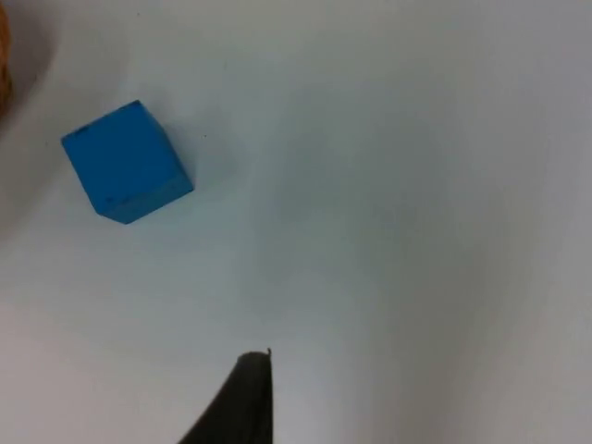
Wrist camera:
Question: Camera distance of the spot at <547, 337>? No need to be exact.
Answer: 34 cm

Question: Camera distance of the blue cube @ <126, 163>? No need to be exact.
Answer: 31 cm

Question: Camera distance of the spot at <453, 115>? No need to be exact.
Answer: 36 cm

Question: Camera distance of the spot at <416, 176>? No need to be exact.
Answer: 36 cm

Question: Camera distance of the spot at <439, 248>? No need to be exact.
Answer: 35 cm

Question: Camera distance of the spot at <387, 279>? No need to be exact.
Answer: 35 cm

